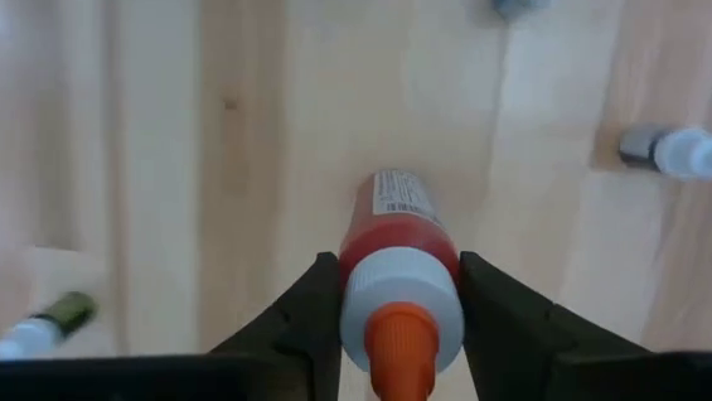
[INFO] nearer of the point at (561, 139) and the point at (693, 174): point at (693, 174)
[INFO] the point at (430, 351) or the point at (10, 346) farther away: point at (10, 346)
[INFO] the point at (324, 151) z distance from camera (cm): 18.5
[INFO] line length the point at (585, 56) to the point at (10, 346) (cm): 27.2
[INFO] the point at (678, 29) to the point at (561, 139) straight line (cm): 6.2
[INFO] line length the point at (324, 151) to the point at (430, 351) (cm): 12.2
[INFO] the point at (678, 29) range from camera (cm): 16.5
